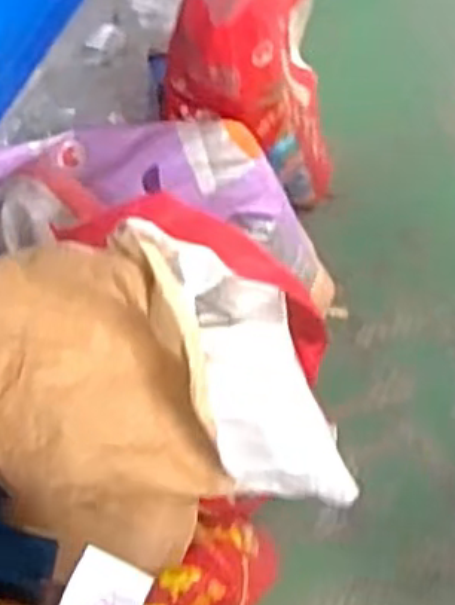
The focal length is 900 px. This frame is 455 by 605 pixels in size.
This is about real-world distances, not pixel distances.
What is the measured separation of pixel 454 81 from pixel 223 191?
2.497 feet

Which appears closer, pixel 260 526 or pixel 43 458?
pixel 43 458

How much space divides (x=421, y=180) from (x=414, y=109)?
164mm

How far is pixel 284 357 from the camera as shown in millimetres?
896

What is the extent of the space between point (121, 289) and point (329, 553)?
0.821 metres

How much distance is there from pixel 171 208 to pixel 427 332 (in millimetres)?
788

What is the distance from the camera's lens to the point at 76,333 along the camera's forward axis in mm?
873

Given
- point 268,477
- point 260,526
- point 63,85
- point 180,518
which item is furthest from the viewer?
point 63,85

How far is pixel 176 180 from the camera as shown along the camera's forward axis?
1.371m

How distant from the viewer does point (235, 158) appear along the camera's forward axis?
1376 mm

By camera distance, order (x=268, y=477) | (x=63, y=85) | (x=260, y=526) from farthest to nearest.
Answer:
1. (x=63, y=85)
2. (x=260, y=526)
3. (x=268, y=477)

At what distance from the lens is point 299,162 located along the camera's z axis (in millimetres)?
1674

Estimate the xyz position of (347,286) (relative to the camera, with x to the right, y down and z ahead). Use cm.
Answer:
(22.6, -2.8, 174.4)

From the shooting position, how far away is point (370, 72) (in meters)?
1.930

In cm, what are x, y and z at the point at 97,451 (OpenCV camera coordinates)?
(-12.5, 14.3, 85.4)

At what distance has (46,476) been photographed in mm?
859

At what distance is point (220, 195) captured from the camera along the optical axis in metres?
1.354

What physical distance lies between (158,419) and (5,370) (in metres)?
0.163

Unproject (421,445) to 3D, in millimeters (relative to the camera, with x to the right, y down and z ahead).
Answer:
(321, 237, 1489)

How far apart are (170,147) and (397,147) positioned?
618 mm

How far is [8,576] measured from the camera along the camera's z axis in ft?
3.164

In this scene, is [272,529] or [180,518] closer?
[180,518]

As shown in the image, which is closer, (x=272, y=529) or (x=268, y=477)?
(x=268, y=477)
